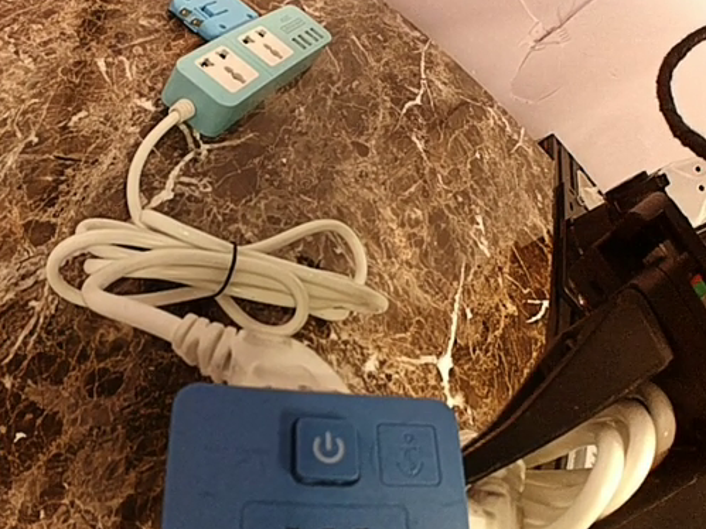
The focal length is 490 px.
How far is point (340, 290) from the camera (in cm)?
25.3
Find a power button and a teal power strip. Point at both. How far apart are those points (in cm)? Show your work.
Power button: pixel (327, 460), depth ≈ 8.7 cm
Teal power strip: pixel (229, 75), depth ≈ 27.2 cm
Gap in the image plane ≈ 18.7 cm
Depth gap = 27.2 - 8.7 = 18.5 cm
Total distance = sqrt(gap in the image plane^2 + depth gap^2) = sqrt(18.7^2 + 18.5^2) = 26.3 cm
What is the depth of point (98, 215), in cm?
23.8
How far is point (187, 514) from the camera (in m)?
0.079
